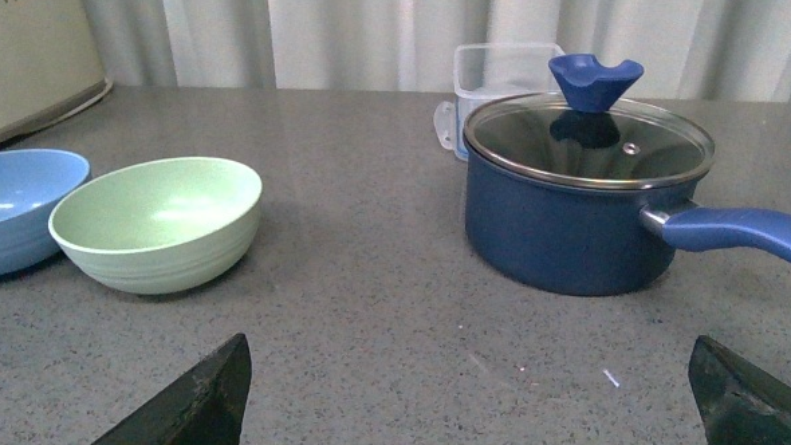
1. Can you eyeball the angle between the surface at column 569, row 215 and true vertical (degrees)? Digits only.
6
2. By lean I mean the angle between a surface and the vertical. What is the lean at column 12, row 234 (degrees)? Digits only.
14
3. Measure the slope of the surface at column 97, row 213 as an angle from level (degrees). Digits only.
70
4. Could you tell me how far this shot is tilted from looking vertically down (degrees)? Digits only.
60
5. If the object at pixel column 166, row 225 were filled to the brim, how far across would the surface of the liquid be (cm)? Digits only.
12.8
